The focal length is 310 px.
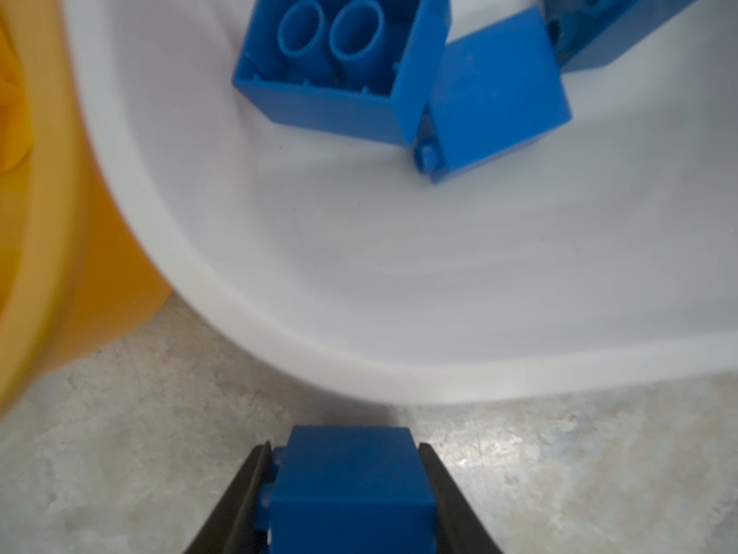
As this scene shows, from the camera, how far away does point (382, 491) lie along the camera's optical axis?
73 millimetres

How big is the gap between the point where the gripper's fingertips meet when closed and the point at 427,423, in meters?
0.038

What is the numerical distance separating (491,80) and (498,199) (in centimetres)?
3.4

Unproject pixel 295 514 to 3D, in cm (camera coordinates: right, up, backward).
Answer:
(-1.7, -5.1, -6.9)

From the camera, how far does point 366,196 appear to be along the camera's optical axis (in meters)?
0.106

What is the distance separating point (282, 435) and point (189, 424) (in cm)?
3.4

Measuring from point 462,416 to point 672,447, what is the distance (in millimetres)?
78

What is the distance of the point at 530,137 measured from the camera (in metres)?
0.094

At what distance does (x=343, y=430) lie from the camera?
0.098 m

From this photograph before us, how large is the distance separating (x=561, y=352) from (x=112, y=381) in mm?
135

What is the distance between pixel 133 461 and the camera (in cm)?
10.4

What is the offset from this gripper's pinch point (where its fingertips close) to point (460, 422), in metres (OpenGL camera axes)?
(0.042, 0.003, -0.023)

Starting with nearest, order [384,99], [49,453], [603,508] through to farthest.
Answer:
[384,99]
[49,453]
[603,508]

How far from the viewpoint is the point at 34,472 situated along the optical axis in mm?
101

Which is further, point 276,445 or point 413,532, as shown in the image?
point 276,445

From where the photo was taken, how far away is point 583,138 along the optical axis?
0.369ft

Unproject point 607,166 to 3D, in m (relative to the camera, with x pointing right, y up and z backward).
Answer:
(0.080, 0.035, -0.113)

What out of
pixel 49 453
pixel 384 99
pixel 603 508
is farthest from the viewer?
pixel 603 508

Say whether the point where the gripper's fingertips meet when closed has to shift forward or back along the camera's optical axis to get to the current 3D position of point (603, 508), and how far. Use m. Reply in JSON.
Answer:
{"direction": "forward", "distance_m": 0.029}

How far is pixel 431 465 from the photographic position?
0.083m

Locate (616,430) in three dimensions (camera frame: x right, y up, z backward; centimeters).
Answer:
(9.0, -5.3, -12.1)

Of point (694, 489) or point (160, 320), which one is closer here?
point (160, 320)

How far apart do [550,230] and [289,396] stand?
106 mm

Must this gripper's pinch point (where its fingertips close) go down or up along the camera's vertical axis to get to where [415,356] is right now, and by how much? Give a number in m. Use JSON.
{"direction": "up", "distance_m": 0.042}

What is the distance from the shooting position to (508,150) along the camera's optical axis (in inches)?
3.89

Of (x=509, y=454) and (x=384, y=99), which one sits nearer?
(x=384, y=99)

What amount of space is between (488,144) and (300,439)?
98 mm
